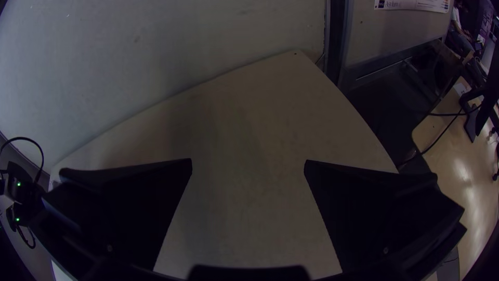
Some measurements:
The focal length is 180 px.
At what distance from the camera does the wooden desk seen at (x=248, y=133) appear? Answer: Approximately 34 cm.
